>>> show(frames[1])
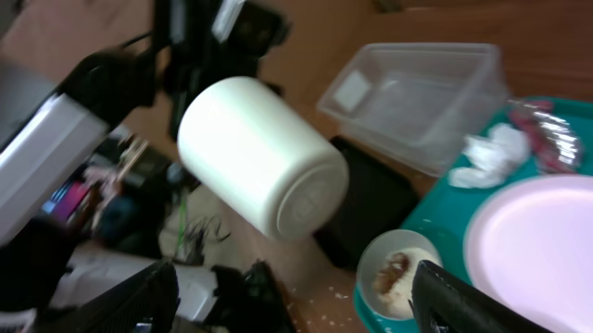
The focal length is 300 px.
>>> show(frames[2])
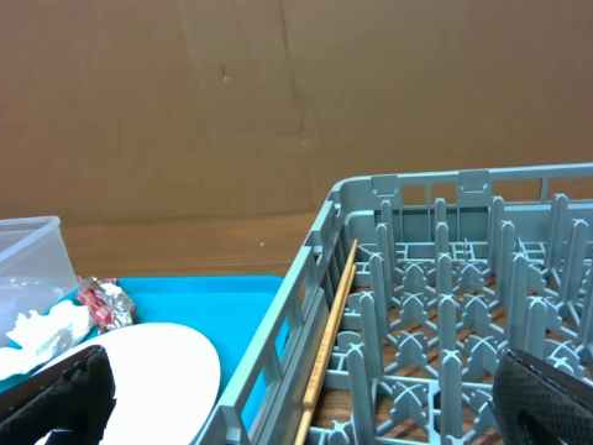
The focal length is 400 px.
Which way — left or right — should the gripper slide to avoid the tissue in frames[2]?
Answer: right
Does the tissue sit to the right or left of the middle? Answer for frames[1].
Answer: right
